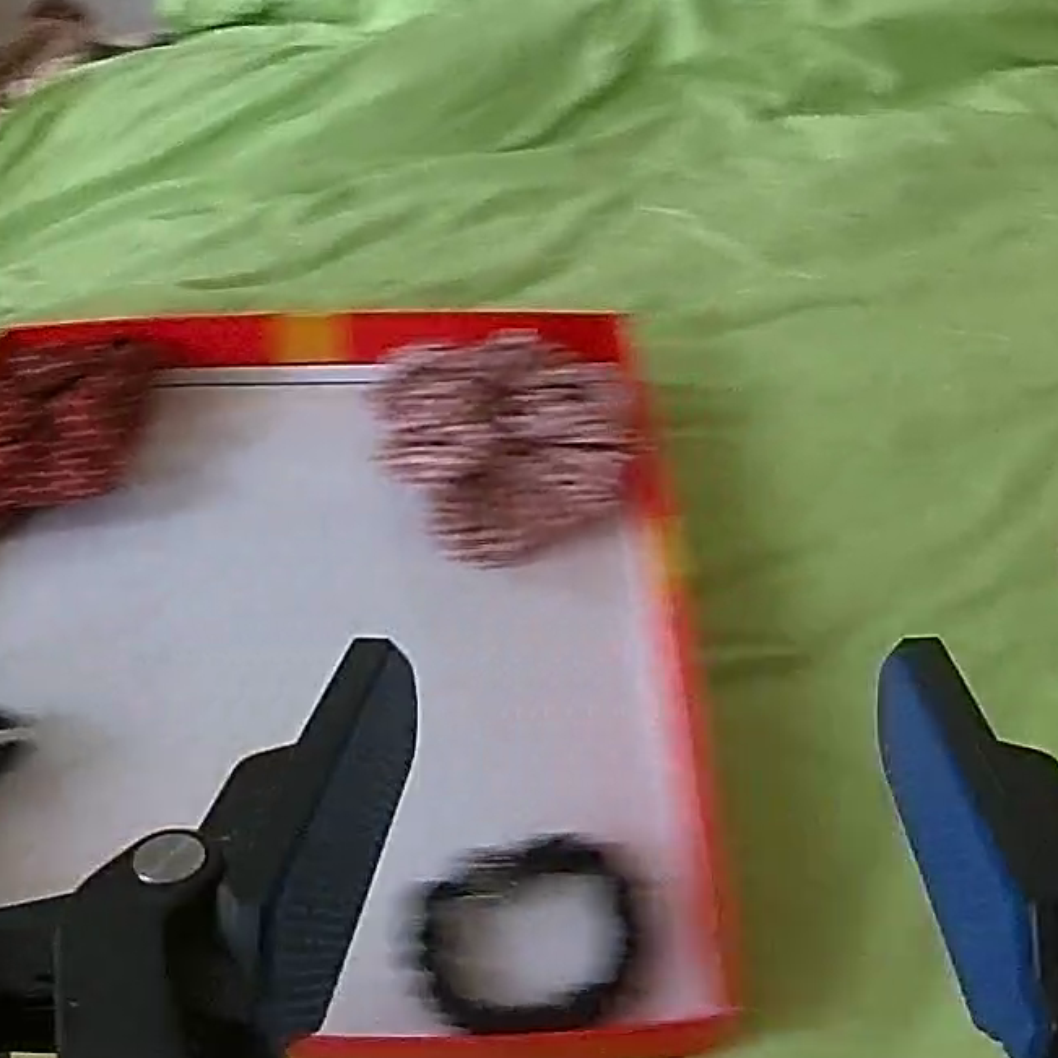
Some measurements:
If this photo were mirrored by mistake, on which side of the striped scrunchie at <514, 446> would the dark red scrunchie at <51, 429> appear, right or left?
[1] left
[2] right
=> [2] right
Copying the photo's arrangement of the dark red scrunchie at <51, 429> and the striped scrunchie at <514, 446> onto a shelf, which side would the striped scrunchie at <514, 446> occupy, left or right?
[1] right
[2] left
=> [1] right
